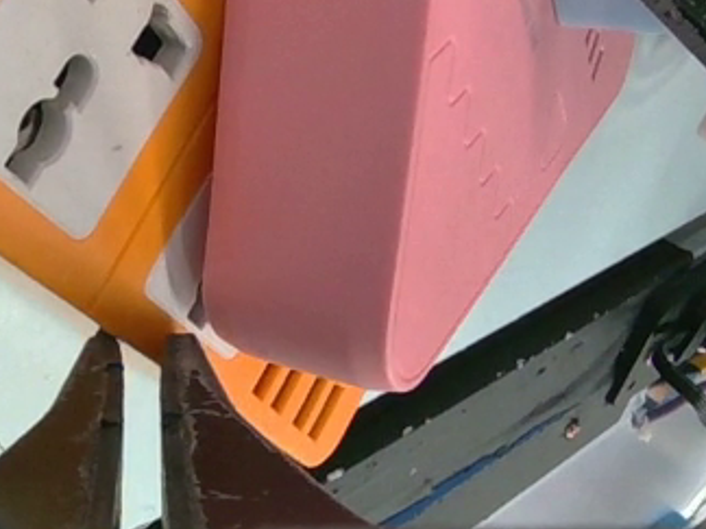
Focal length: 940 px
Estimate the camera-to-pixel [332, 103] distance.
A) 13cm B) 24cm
A

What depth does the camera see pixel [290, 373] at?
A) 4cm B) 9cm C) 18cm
C

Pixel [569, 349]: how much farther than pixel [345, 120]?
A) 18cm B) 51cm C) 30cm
C

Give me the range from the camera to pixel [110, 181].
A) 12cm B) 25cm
A

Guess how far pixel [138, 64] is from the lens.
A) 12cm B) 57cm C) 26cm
A

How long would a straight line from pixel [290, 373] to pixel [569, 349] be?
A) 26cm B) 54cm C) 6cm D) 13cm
A

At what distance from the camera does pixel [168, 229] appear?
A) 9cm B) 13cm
B

